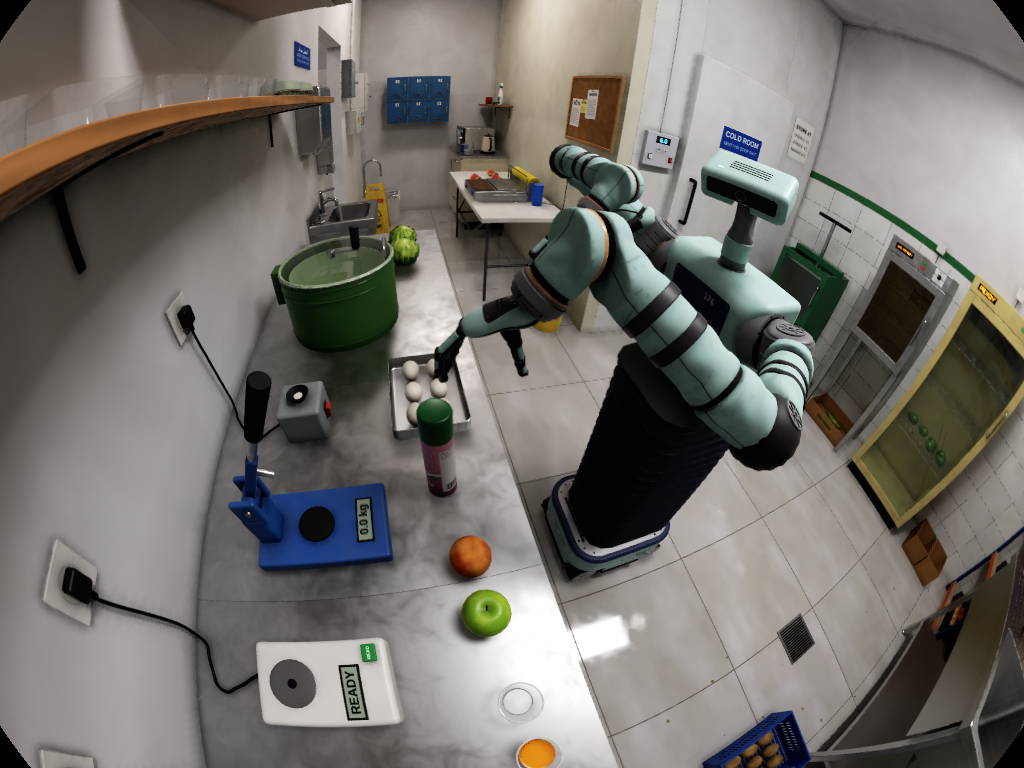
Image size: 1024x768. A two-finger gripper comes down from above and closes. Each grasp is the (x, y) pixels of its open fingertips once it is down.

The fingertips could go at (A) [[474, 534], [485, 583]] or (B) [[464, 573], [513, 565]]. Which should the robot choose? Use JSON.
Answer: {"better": "A", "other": "finger_hits_object"}

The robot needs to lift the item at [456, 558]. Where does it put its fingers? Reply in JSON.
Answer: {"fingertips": [[444, 559], [497, 558]]}

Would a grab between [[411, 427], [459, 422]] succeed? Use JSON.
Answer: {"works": true}

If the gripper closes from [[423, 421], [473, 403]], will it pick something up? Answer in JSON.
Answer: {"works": false, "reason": "finger_hits_object"}

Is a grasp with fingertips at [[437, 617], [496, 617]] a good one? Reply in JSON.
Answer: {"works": false, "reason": "finger_hits_object"}

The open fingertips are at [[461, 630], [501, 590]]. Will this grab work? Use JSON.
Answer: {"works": true}

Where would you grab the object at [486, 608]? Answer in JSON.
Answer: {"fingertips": [[456, 610], [516, 617]]}

